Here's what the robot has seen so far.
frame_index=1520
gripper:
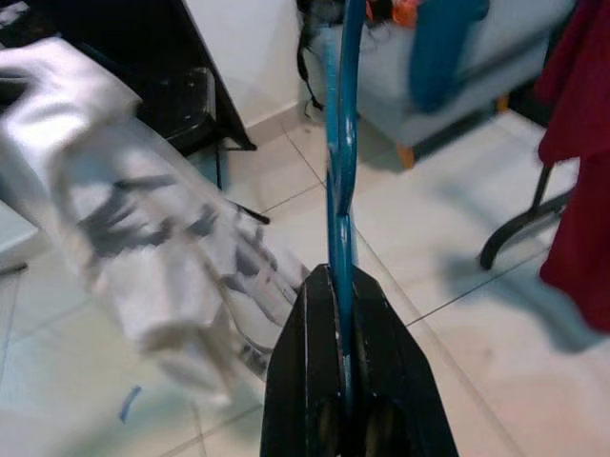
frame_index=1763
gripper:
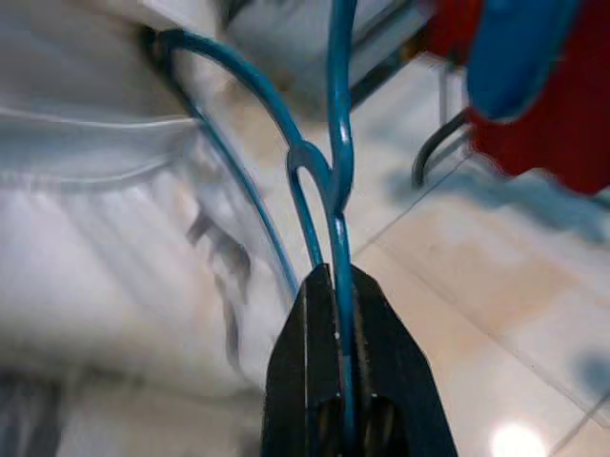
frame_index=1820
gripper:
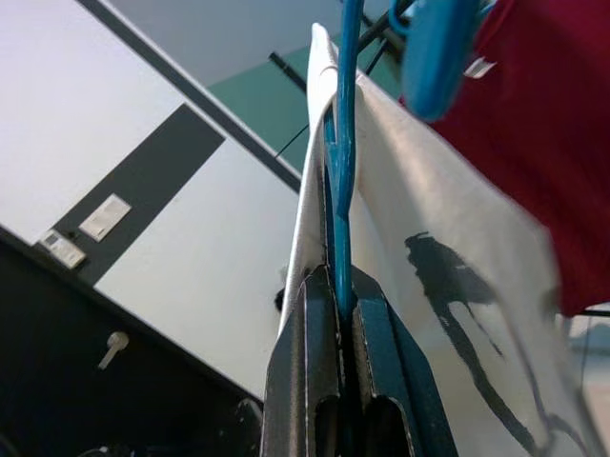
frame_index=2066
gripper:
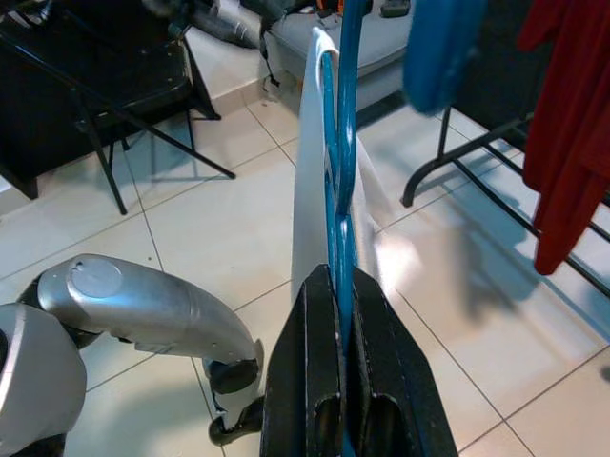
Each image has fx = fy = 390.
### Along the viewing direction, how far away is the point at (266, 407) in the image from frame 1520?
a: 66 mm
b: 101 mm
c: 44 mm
a

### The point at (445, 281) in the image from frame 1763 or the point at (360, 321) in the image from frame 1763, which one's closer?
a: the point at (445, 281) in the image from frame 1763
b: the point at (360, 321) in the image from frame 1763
b

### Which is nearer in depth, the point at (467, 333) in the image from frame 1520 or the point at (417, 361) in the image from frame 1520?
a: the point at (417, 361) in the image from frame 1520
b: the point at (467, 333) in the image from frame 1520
a

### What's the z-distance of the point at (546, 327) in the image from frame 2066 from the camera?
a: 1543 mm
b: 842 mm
b

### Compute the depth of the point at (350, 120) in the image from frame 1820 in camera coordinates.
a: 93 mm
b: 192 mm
a

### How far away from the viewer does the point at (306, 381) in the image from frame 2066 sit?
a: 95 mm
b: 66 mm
b

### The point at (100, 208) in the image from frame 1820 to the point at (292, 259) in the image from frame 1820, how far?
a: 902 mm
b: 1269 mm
b

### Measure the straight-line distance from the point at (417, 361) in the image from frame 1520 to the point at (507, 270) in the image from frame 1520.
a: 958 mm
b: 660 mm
a

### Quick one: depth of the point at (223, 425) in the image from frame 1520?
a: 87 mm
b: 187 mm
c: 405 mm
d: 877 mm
d

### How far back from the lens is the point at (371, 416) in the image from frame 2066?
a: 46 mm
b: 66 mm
b

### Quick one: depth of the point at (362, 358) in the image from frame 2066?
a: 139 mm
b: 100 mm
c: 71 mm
c

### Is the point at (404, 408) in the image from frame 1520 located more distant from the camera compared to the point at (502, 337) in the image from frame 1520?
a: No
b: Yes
a

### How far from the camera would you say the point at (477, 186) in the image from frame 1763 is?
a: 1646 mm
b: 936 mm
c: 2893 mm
b

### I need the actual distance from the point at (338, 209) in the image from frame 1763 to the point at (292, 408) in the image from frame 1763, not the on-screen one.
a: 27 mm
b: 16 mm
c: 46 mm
c

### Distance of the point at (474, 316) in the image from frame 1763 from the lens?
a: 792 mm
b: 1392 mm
a

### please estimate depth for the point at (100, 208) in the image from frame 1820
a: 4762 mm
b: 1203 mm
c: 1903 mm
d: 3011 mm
b

